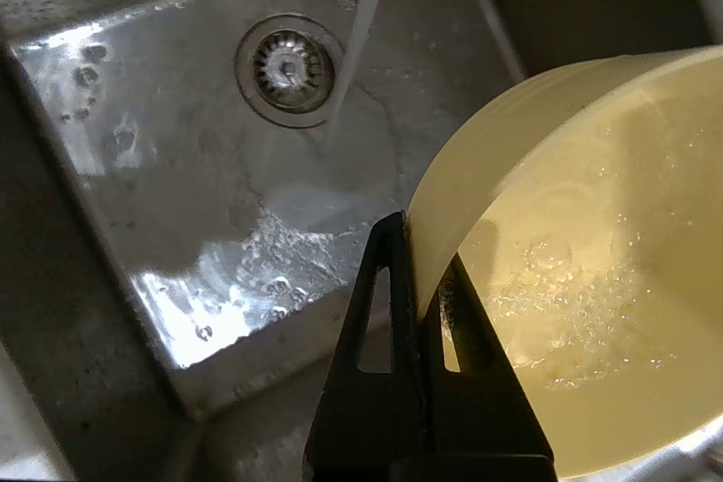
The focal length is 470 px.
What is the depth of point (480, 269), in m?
0.159
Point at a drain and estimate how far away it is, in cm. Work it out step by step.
Pixel: (288, 52)
Endpoints: (271, 121), (298, 16)
Span in pixels = √((298 − 271)² + (121 − 16)²) = 108 px
Actual span ≈ 11.4 cm
Depth = focal length × actual span ÷ span in pixels = 470 × 11.4 ÷ 108 = 49.6 cm
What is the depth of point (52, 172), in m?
0.404
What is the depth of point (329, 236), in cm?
47.5
